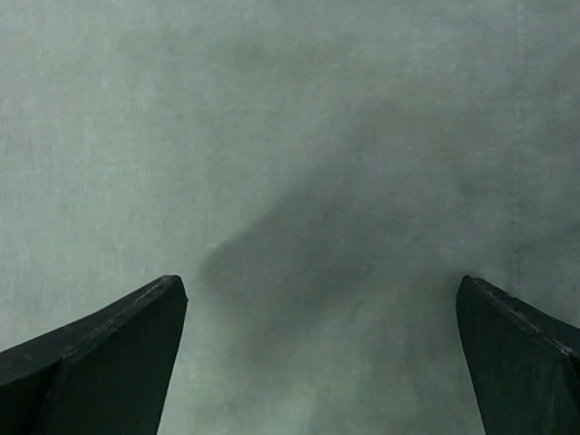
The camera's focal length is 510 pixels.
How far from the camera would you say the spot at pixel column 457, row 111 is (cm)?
Estimated at 14.1 cm.
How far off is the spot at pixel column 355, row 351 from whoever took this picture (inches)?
6.1 in or so.
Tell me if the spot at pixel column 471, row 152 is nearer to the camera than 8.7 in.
yes
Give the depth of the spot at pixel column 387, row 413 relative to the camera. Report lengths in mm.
I'd say 153 mm.
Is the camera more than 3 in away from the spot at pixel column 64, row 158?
yes
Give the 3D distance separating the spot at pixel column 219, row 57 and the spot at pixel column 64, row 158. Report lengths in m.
Best guess: 0.062 m.
